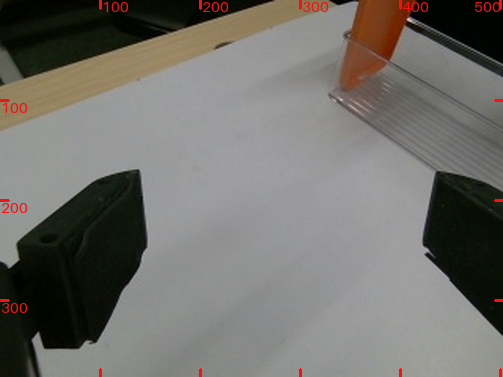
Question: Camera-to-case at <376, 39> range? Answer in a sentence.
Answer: The case at <376, 39> has a depth from the camera of 366 millimetres.

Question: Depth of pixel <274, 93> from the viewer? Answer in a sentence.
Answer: Measured from the camera, pixel <274, 93> is 385 millimetres away.

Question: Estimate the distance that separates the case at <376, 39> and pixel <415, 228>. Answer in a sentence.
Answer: The case at <376, 39> and pixel <415, 228> are 211 millimetres apart.

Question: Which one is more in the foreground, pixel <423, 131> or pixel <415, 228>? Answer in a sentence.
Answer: Of pixel <423, 131> and pixel <415, 228>, the lower depth value goes to pixel <415, 228>.

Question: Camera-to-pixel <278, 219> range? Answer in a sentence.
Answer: From the lens, pixel <278, 219> is about 285 millimetres away.

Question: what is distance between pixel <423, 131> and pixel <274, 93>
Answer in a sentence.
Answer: Measured in 3D, the distance from pixel <423, 131> to pixel <274, 93> is 169 millimetres.

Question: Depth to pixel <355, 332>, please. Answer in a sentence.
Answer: The camera sees pixel <355, 332> at a depth of 233 millimetres.

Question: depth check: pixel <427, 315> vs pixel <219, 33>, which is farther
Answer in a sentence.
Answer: Of pixel <427, 315> and pixel <219, 33>, the one sitting further away is pixel <219, 33>.

